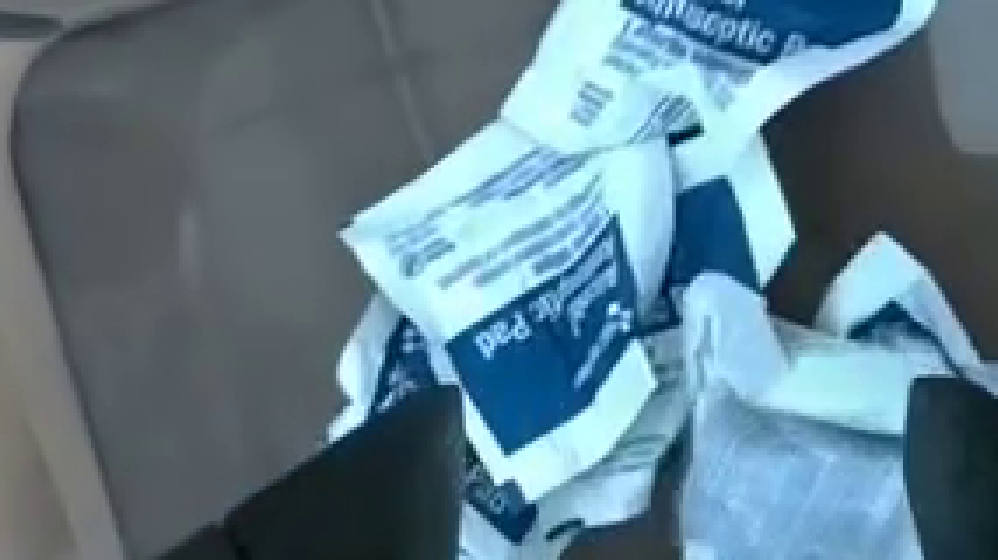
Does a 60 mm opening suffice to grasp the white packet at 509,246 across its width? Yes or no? Yes
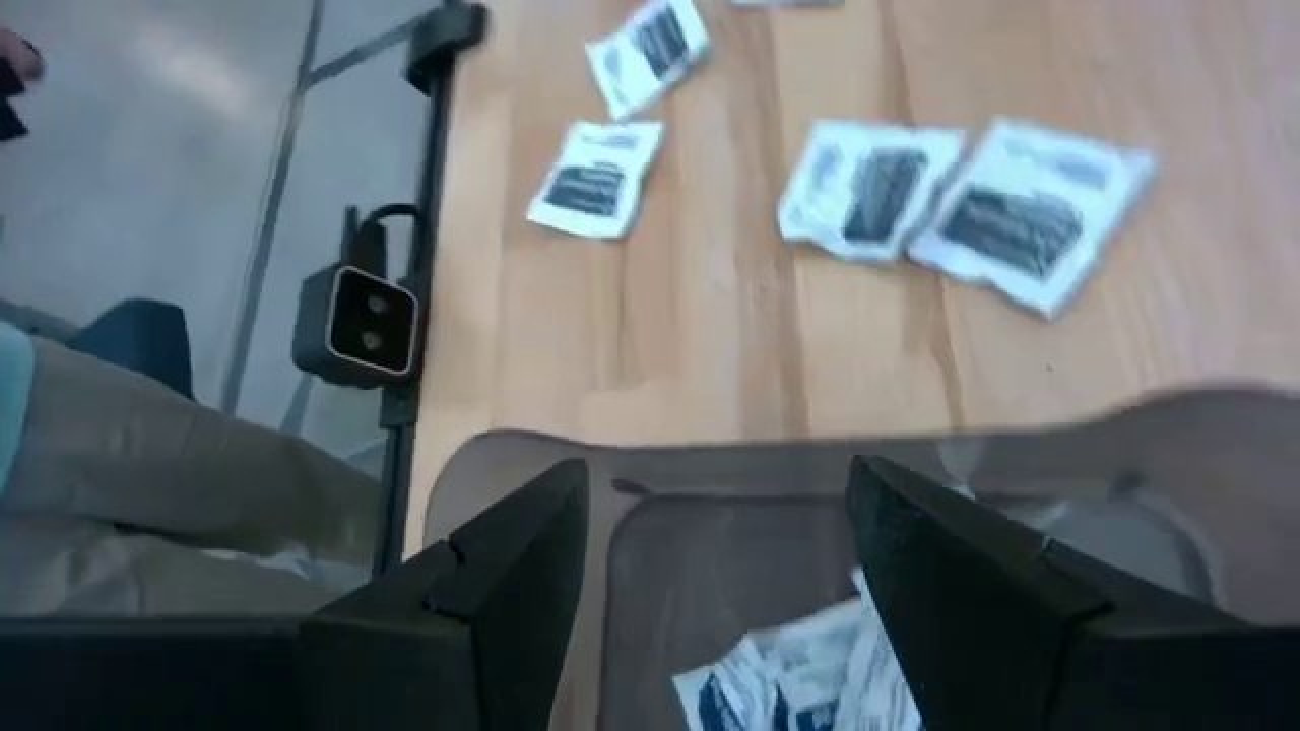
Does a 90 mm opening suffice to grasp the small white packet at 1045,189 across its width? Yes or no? Yes
